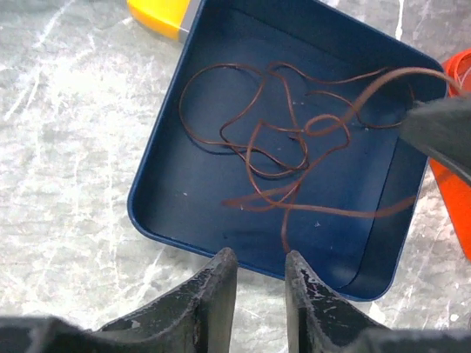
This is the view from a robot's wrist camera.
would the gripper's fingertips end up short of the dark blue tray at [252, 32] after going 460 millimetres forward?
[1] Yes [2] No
2
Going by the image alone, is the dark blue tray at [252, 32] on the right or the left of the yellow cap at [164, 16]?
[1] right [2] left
1
